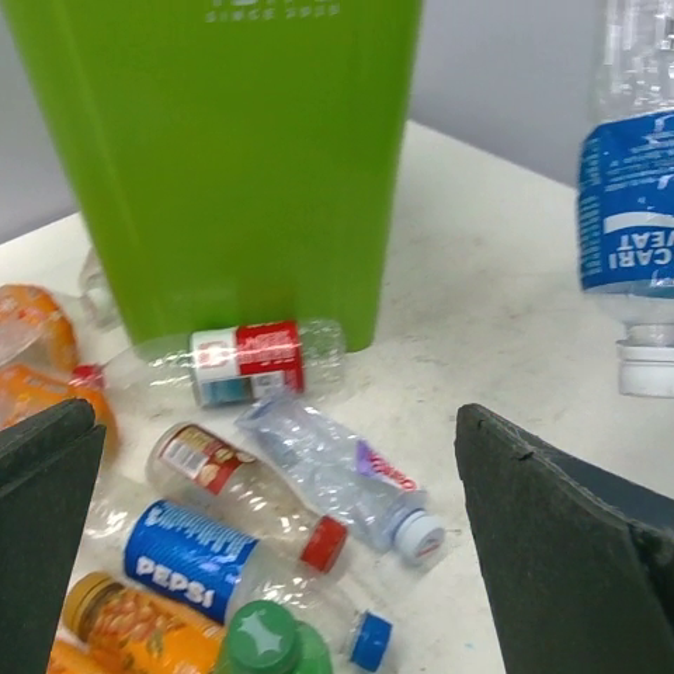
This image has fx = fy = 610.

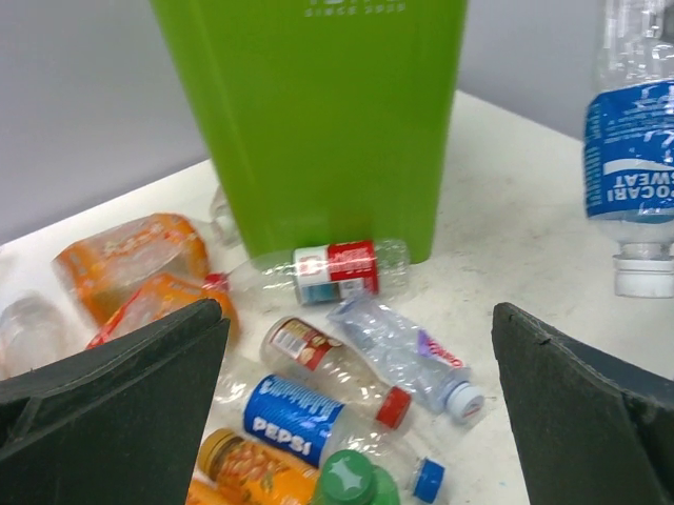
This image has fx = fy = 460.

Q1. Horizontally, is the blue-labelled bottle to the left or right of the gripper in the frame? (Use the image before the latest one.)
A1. right

